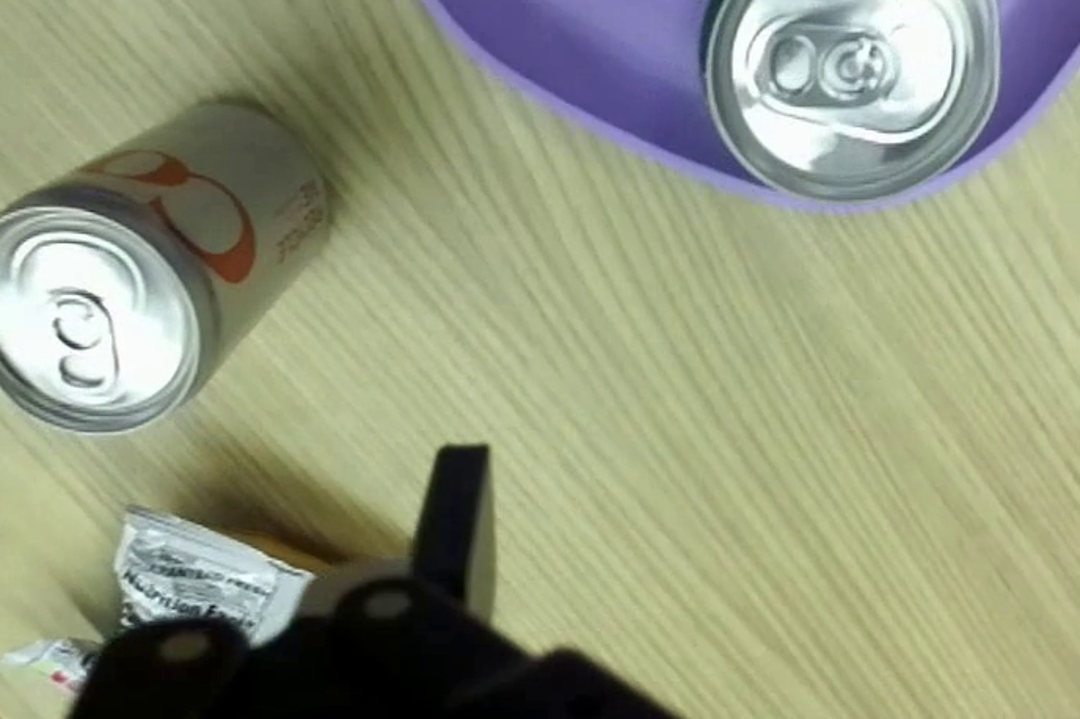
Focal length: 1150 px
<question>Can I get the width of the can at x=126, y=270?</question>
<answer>5.1 cm.</answer>
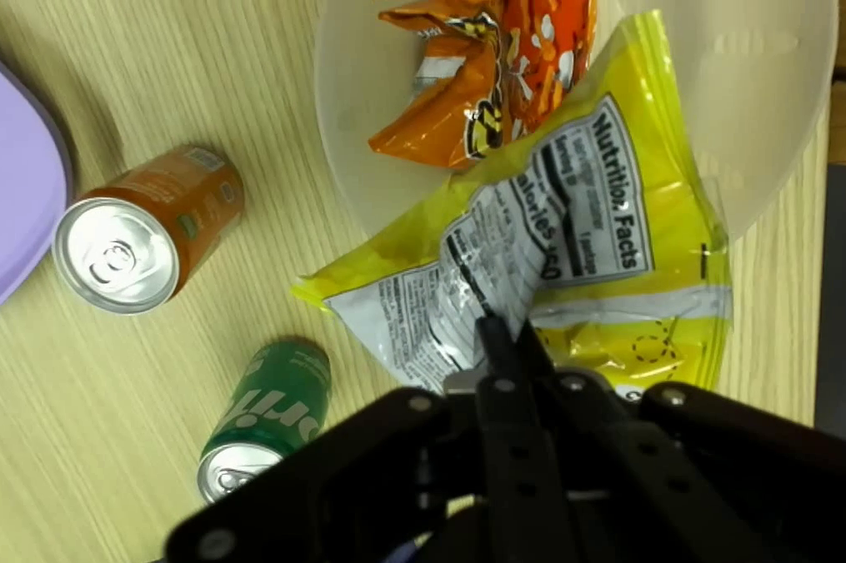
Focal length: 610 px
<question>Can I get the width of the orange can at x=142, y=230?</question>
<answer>5.5 cm.</answer>
